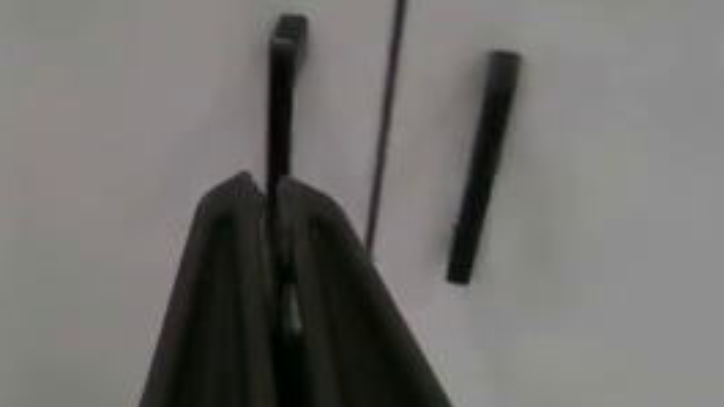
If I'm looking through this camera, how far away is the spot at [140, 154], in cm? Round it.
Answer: roughly 42 cm
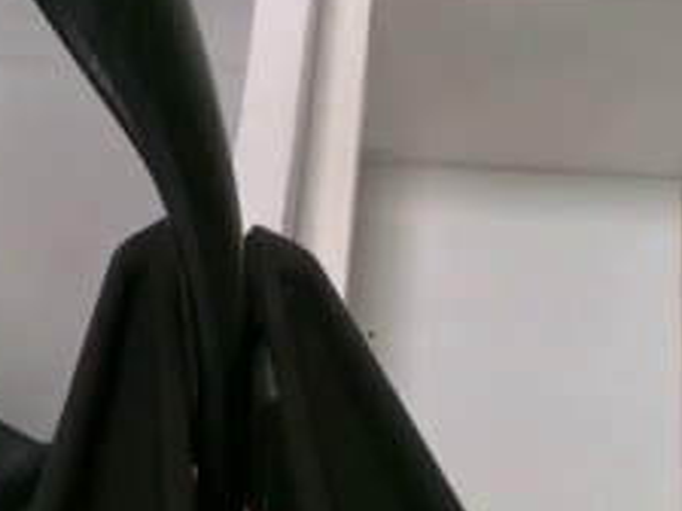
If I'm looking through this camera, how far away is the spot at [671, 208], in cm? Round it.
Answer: roughly 49 cm
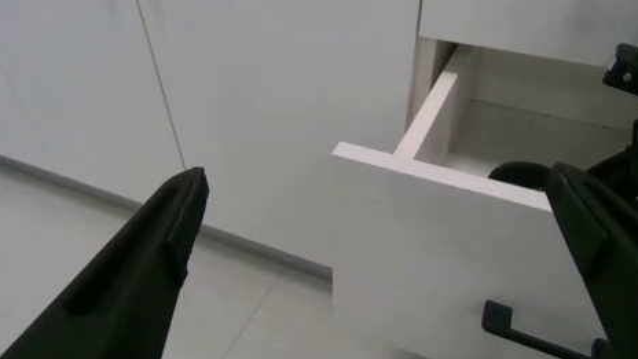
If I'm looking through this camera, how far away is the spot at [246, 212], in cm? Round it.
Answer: roughly 79 cm
